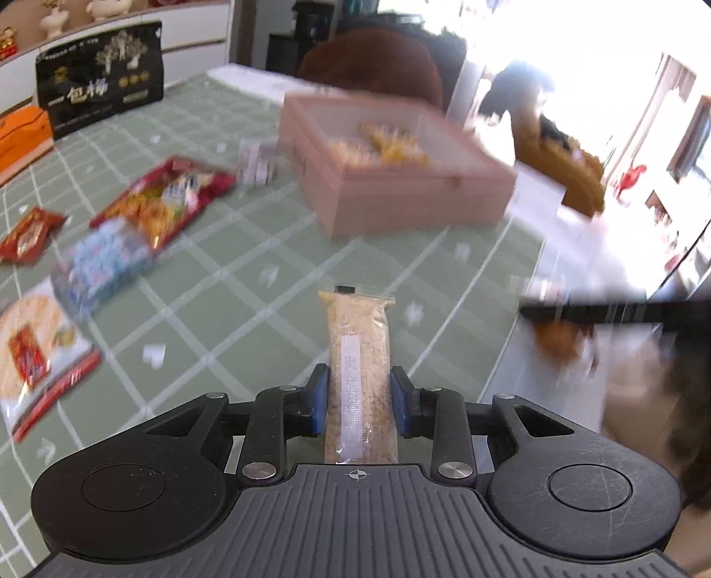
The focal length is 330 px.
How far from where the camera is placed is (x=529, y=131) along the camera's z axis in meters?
1.533

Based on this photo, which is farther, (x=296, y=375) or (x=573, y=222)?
(x=573, y=222)

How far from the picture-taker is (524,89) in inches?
57.24

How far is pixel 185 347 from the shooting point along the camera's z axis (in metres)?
0.181

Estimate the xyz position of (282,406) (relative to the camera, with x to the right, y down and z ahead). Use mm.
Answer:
(-21, 31, 89)

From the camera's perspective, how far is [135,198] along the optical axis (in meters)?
0.248

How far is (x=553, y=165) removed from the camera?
1478 millimetres

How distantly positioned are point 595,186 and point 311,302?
6.145 feet

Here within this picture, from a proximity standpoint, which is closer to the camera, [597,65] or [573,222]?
[573,222]

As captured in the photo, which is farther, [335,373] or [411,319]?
[411,319]

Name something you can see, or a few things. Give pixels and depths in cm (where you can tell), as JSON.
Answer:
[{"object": "red bag", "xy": [165, 200], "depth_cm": 24.4}, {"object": "red label", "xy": [31, 351]}, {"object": "pale blue pack", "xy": [105, 262], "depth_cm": 19.1}, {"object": "green checked tablecloth", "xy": [249, 275], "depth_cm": 22.8}, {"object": "small red packet", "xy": [31, 233]}]

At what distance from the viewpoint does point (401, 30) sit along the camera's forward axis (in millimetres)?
1553

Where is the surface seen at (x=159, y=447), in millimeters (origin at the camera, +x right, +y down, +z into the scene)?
(-45, 35, 61)

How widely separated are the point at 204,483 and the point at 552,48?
15.820 ft

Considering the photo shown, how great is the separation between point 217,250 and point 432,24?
2.247 m

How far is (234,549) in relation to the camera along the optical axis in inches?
1.51

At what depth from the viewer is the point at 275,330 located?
0.203 meters

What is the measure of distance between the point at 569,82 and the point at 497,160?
4384 millimetres
